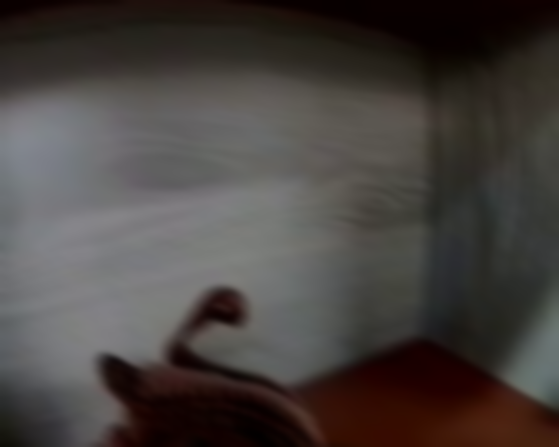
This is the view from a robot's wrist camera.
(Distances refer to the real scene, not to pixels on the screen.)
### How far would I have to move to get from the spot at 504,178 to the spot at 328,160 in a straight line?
9.8 centimetres.

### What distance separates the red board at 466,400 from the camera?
13.6 centimetres.

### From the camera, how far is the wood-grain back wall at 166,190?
13.2 centimetres.

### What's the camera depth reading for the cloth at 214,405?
8.3 centimetres.

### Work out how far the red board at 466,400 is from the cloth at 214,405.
14.7 centimetres.

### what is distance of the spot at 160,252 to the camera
13.3 centimetres.

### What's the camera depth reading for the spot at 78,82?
11.3 centimetres.

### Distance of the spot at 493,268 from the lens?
15.5 centimetres.

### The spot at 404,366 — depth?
17.3 centimetres.

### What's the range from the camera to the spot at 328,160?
16.3 centimetres.

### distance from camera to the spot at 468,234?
17.1 centimetres.

